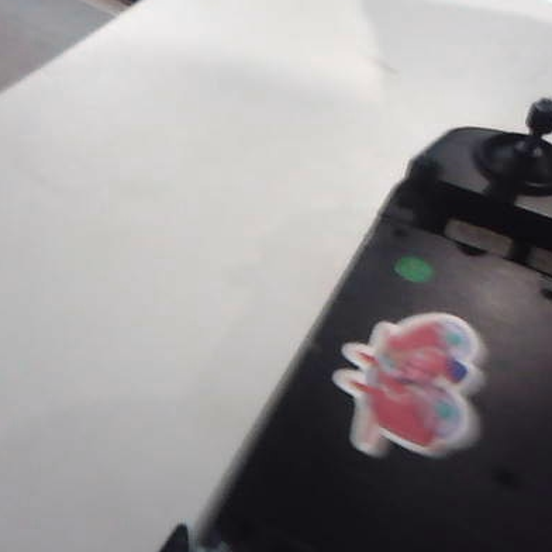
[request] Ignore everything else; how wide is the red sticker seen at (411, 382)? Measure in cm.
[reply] 3.8 centimetres
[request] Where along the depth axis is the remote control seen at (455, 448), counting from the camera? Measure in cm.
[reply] 14.9 centimetres
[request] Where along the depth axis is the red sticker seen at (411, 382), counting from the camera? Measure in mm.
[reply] 160 millimetres
